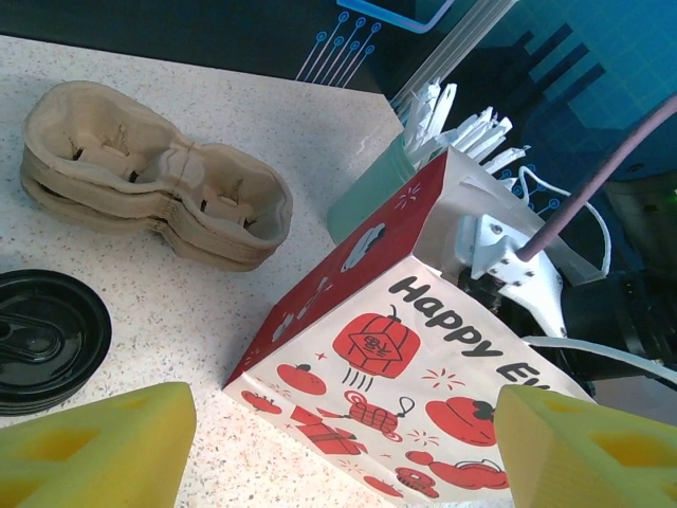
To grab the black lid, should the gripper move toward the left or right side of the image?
left
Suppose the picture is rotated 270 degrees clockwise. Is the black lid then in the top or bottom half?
bottom
